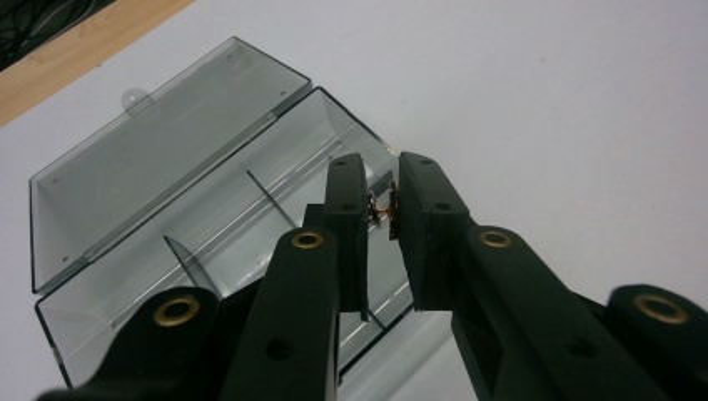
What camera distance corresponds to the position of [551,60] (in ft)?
0.829

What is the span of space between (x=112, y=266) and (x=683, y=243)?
309 millimetres

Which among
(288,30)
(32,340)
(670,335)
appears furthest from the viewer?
(288,30)

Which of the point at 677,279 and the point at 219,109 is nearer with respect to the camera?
the point at 677,279

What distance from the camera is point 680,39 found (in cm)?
24.6

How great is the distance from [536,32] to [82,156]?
34.7 centimetres

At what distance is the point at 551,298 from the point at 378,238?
0.154 metres

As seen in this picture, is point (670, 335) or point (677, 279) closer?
point (670, 335)

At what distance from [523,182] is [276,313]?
19.9 cm

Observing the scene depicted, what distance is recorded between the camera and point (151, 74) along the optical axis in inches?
11.73

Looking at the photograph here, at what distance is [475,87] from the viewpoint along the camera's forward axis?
252mm

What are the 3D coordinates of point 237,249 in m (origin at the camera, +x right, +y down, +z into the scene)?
(-0.072, 0.030, 0.223)

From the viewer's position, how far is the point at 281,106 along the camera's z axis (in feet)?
0.683

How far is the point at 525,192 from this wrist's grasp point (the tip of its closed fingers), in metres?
0.140

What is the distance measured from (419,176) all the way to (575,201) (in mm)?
158

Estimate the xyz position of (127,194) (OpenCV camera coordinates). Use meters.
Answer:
(-0.155, -0.004, 0.246)

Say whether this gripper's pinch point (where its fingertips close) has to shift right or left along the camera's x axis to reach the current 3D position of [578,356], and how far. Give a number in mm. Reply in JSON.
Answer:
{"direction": "right", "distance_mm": 22}

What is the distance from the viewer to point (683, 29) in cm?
24.9

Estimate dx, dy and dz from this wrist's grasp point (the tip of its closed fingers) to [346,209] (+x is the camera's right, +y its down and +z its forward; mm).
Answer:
(-12, 0, -23)

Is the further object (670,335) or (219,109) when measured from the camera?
(219,109)

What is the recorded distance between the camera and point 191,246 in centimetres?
22.6

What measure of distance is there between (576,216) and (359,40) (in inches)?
7.78

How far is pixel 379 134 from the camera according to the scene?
0.247 meters

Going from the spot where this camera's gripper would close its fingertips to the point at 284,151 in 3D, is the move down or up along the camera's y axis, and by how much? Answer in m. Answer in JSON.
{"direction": "up", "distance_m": 0.034}

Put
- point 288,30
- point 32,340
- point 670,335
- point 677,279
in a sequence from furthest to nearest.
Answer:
point 288,30 > point 32,340 > point 677,279 > point 670,335

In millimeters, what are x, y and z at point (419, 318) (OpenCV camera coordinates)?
(35, 63, 195)

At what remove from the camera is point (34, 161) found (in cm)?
27.6
